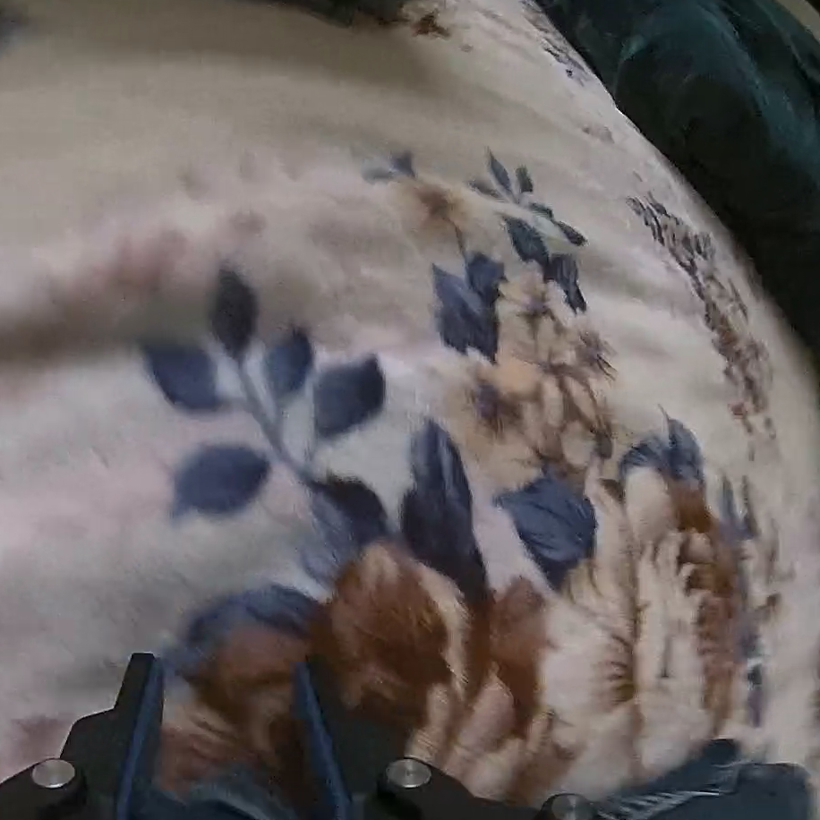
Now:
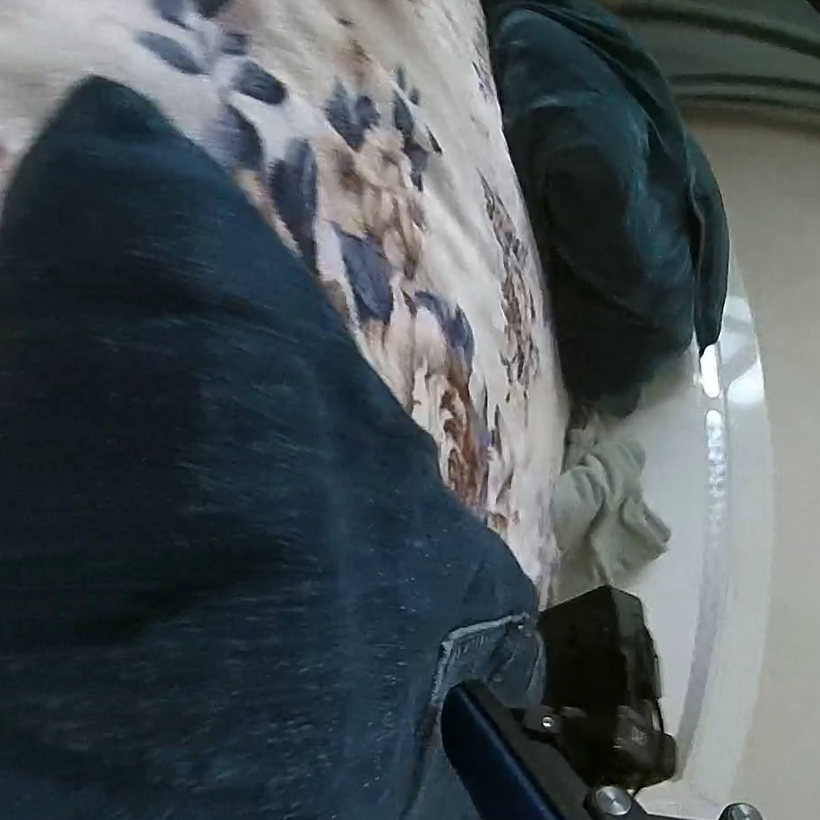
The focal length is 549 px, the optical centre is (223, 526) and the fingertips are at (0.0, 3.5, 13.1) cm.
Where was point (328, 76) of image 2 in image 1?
[420, 277]
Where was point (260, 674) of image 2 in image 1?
out of view
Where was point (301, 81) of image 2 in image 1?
[392, 322]
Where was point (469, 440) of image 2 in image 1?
[719, 568]
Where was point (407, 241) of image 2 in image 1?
[590, 418]
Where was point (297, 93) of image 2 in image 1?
[394, 352]
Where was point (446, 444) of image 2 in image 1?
[691, 608]
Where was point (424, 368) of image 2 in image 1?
[648, 550]
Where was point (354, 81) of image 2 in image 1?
[454, 249]
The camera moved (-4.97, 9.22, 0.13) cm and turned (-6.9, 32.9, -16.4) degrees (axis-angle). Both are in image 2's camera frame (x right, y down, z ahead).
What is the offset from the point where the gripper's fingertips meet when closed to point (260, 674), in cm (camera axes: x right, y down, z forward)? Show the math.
In image 1: out of view, so can't triangulate
Depth by eye ≈ 7.5 cm
Right of the camera = (x − centre x) × depth / focal length = (260 − 223) × 7.5 / 549 = 0.5 cm
Down from the camera = (y − centre y) × depth / focal length = (674 − 526) × 7.5 / 549 = 2.0 cm
From the fingertips = (right, down, depth) − fingertips = (0.5, 2.0, 7.5) − (0.0, 3.5, 13.1) = (0.5, -1.5, -5.6) cm
If I closed now, would that point be between the fingertips? no
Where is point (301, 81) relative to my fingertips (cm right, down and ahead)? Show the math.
In image 1: (392, 322)
Lens distortion: too large to triangulate
Depth by eye ≈ 15.7 cm
Right of the camera ≈ 3.0 cm
Down from the camera ≈ -17.0 cm
From the fingertips = (right, down, depth) − fingertips = (3.0, -17.0, 15.7) − (0.0, 3.5, 13.1) = (3.0, -20.5, 2.6) cm
If I closed now, would that point be between the fingertips? no
